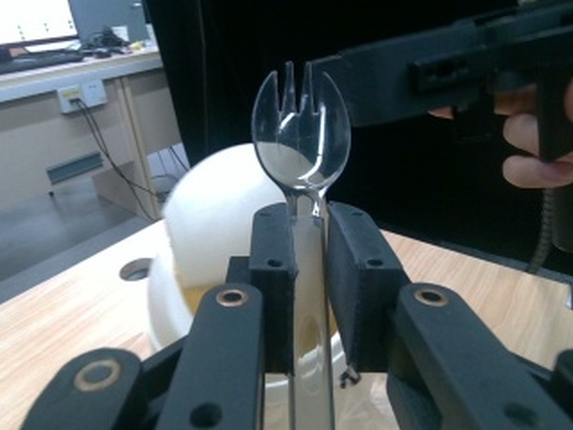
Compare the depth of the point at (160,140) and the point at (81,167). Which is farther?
The point at (160,140).
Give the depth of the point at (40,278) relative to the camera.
4.6 feet.
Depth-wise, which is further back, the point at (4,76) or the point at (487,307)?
The point at (4,76).
